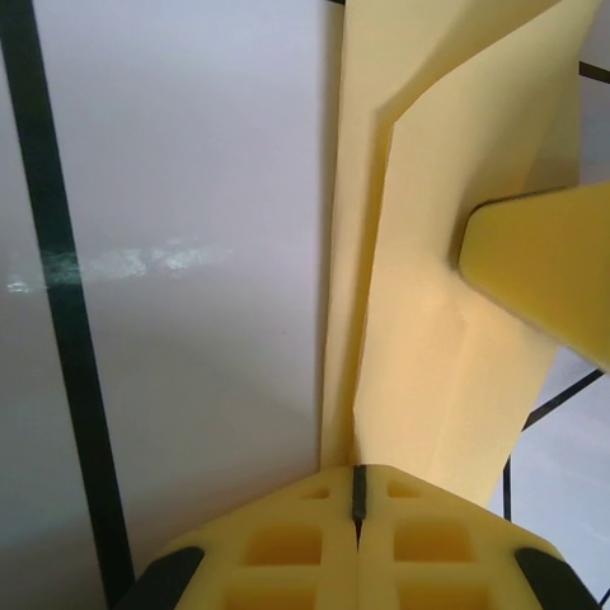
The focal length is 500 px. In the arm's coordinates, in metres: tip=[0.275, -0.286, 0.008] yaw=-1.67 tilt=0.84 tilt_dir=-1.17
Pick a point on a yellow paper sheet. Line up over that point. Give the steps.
Yellow paper sheet: pixel (468, 81)
Spot straight below the gripper: (344, 484)
Error right in the image ≈ 0.029 m
Error up in the image ≈ 0.079 m
Image right, in the arm's axes = (cos(yaw), sin(yaw)) = (cos(-1.67), sin(-1.67)) = (-0.099, -0.995)
Image up, in the arm's axes = (-sin(yaw), cos(yaw)) = (0.995, -0.099)
Move = error right × image right + error up × image up = 0.029 × (-0.099, -0.995) + 0.079 × (0.995, -0.099) = (0.076, -0.037) m
Target = tip + move = (0.275, -0.286) + (0.076, -0.037) = (0.351, -0.323) m
Length of the move = √(0.076² + (-0.037)²) = 0.085 m
Lined up already (within 0.02 m)? 0.085 ≥ 0.02, so no
